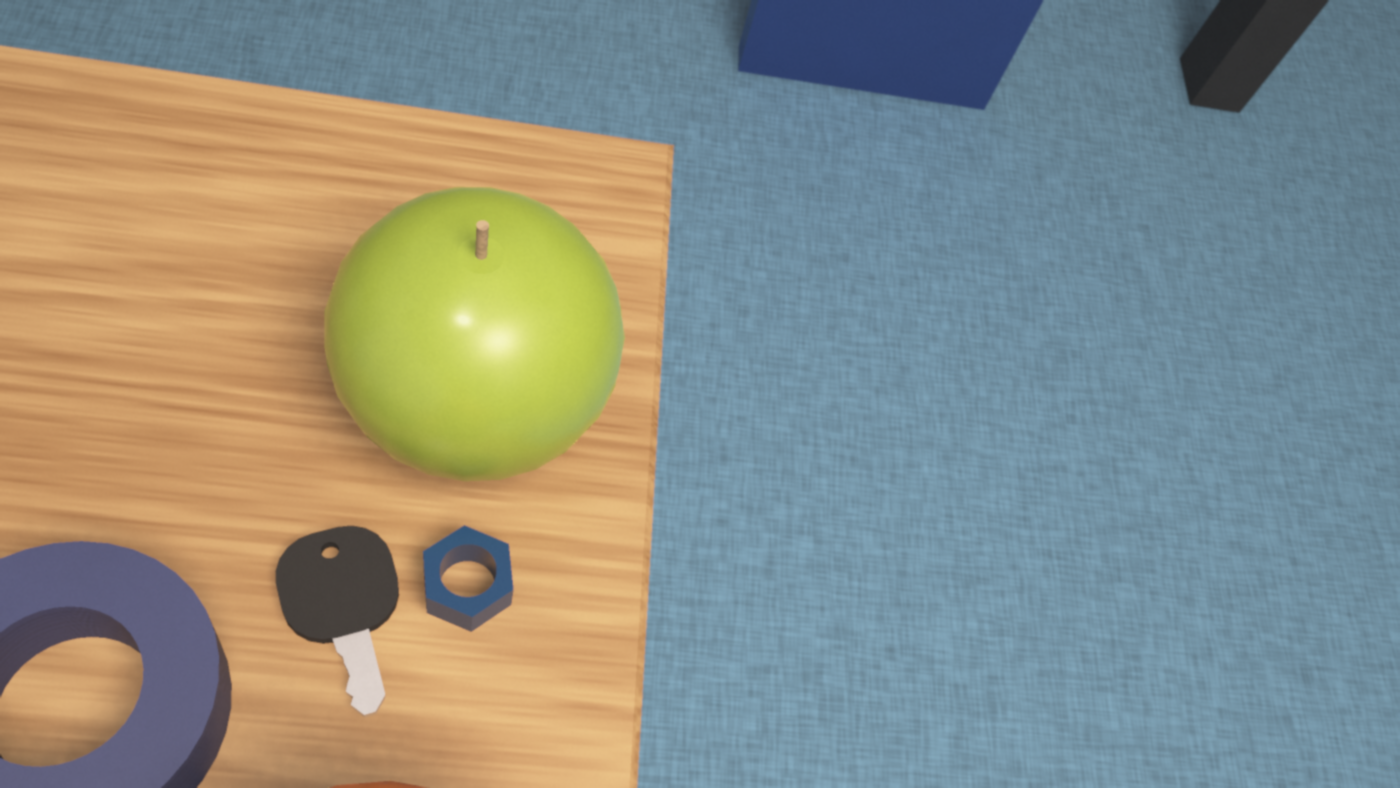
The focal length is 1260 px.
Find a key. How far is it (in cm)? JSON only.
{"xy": [341, 601], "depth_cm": 28.1}
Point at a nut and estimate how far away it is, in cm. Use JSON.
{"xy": [463, 551], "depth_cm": 28.8}
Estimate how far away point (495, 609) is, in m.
0.284
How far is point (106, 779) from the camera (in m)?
0.239
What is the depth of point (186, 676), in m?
0.251
